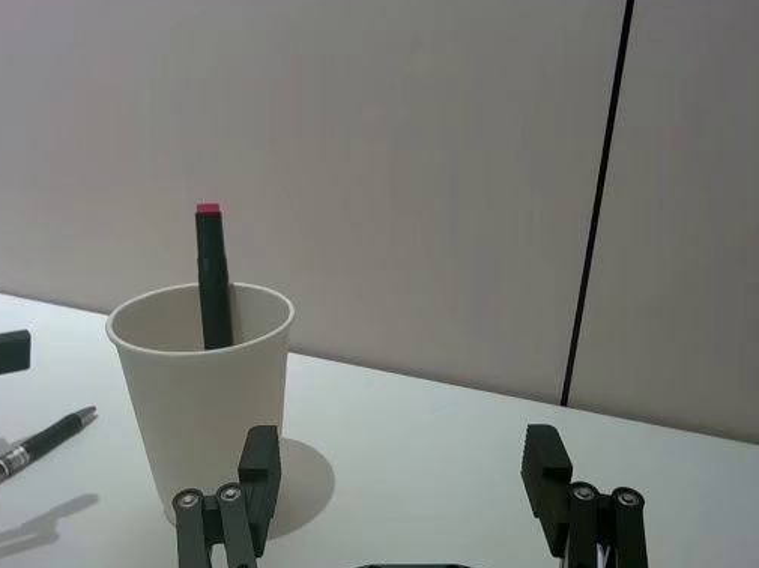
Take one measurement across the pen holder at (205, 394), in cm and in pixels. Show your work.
True size ≈ 7.3 cm
Edges: (136, 415), (286, 367)
Apparent size = √((286 − 136)² + (415 − 367)²) = 157 px
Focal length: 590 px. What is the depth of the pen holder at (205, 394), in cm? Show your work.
Distance from the camera = focal length × true size / apparent size = 590 × 7.3 / 157 = 27.4 cm
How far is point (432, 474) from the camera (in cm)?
35.5
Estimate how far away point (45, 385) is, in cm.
44.2
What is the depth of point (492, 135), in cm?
38.1
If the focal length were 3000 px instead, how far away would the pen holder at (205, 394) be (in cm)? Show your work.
Distance from the camera = focal length × true size / apparent size = 3000 × 7.3 / 157 = 139.5 cm
